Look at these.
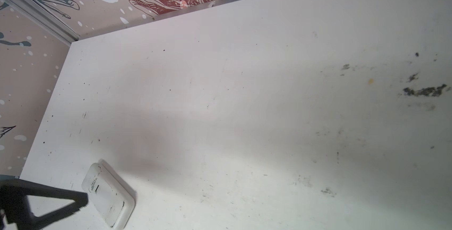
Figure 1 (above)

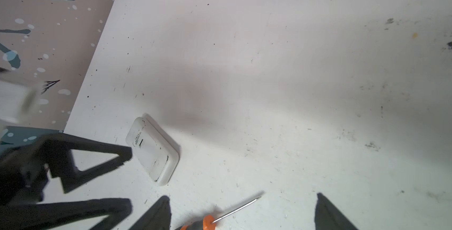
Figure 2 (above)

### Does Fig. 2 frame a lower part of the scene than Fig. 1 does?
yes

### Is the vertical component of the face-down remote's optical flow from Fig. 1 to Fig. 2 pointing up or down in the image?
up

